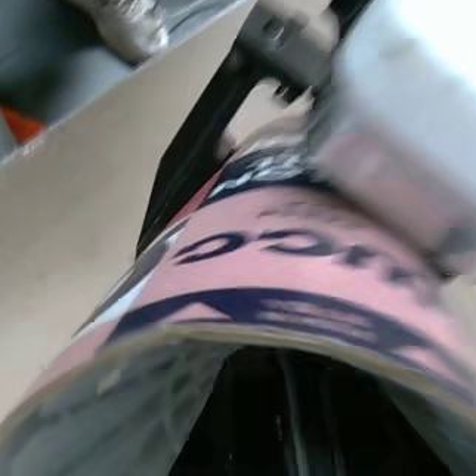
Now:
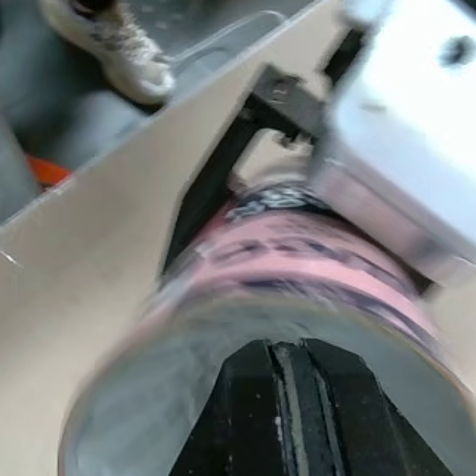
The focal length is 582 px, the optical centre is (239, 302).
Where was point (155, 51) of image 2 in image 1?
[150, 5]
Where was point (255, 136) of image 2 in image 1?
[246, 91]
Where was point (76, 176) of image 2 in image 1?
[44, 134]
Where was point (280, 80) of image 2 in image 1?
[281, 15]
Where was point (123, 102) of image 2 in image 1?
[116, 60]
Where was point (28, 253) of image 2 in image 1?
out of view
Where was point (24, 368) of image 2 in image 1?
out of view
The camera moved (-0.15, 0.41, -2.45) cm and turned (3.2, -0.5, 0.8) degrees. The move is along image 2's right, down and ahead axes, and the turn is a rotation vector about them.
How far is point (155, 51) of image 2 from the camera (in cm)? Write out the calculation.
In image 1: (150, 5)
Lens distortion: small
Corrected for the turn = (150, 5) rotated by (-3.2, 0.5, -0.8) degrees = (154, 46)
Parallax in y = 46 - 51 = -5 px, too small to triangulate
Depth by eye ~ 104.0 cm
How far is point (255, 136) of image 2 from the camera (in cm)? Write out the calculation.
In image 1: (246, 91)
Lens distortion: small
Corrected for the turn = (246, 91) rotated by (-3.2, 0.5, -0.8) degrees = (248, 127)
Parallax in y = 127 - 136 = -9 px, too small to triangulate
Depth by eye ~ 15.0 cm
